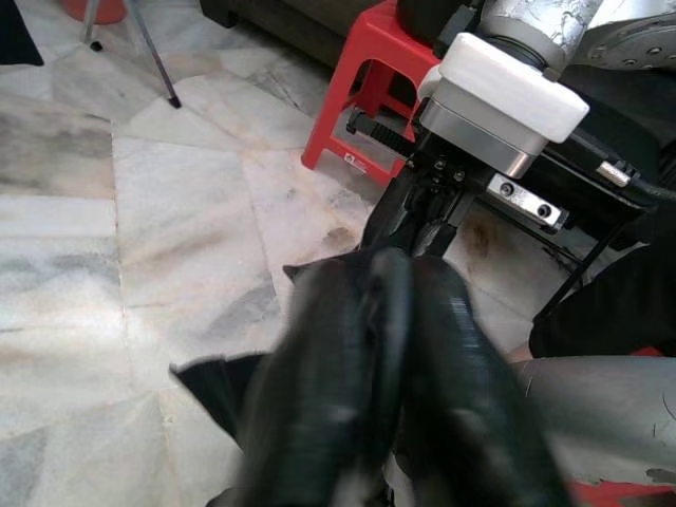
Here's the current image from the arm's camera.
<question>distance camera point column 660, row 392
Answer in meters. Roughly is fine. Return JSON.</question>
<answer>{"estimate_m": 0.30}</answer>
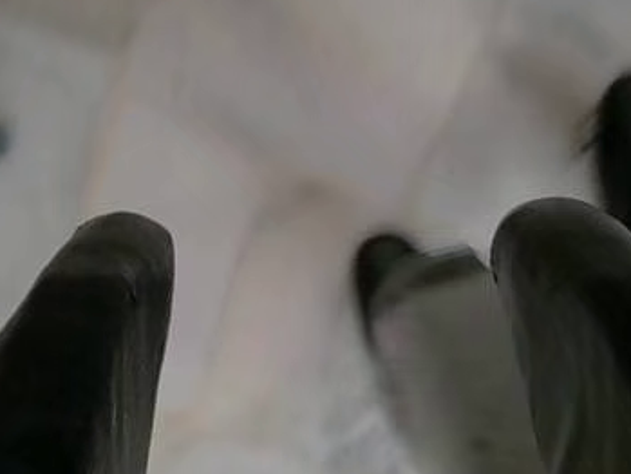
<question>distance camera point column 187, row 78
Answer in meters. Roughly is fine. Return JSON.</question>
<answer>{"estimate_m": 0.63}</answer>
